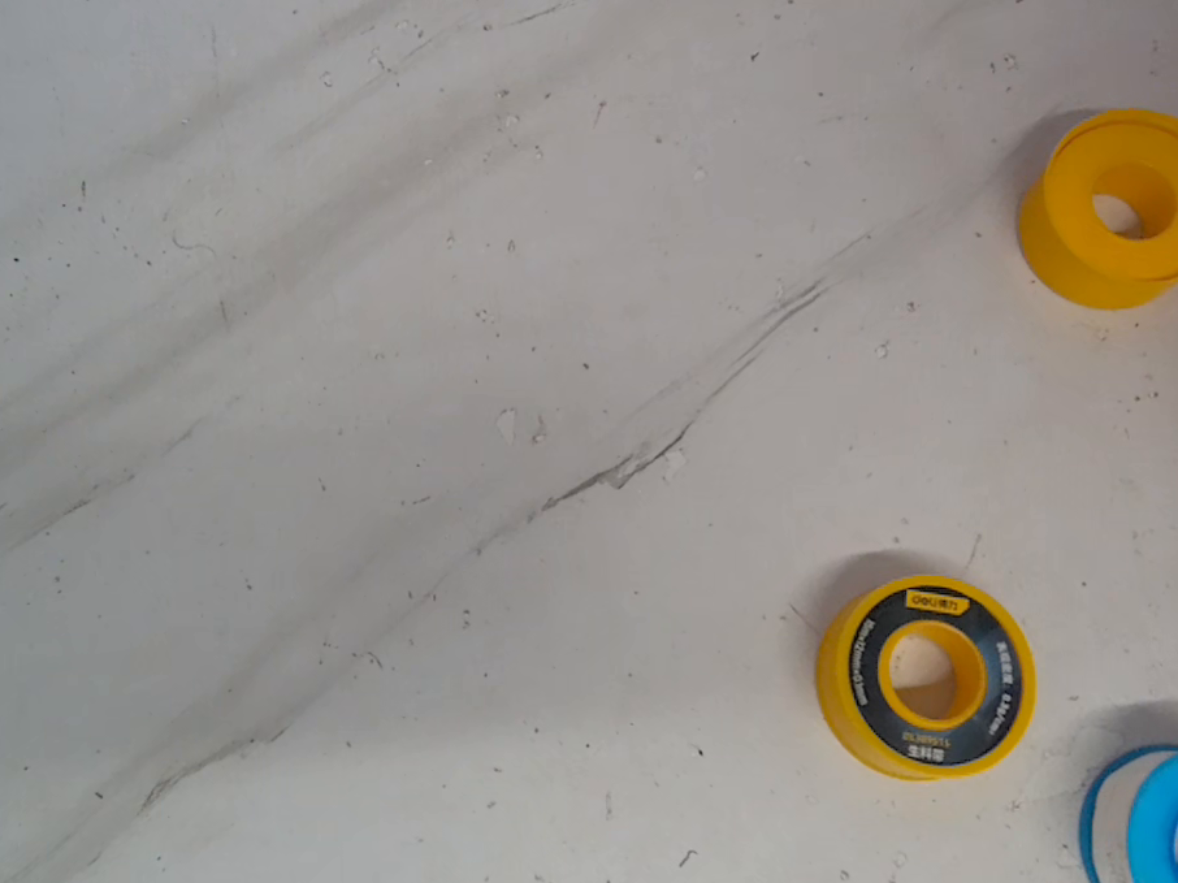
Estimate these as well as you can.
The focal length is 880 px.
Would cropping away the right half of this picture keep the black-and-yellow sealing-tape spool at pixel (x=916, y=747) in view? Answer: No
Would pulling the black-and-yellow sealing-tape spool to the left bring it closer to the centre of the photo? Answer: Yes
